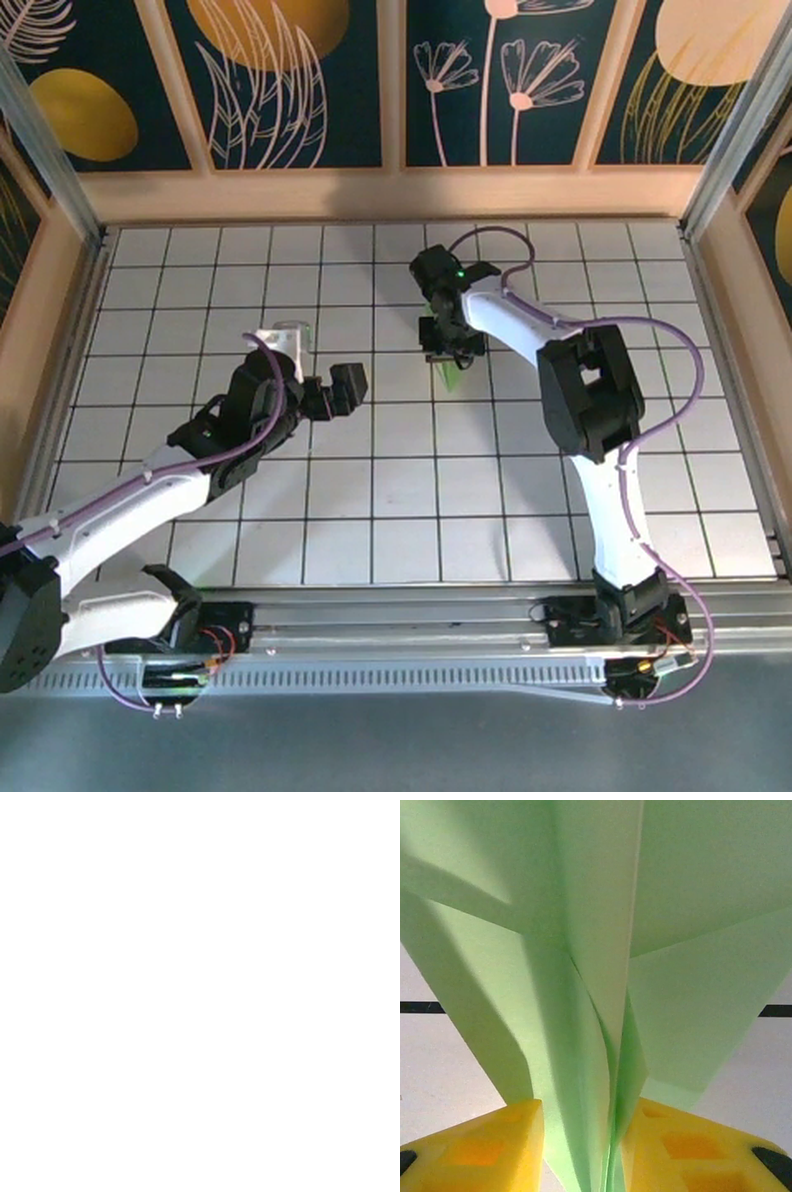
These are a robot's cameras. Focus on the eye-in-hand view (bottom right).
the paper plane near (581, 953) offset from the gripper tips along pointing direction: 0.019 metres
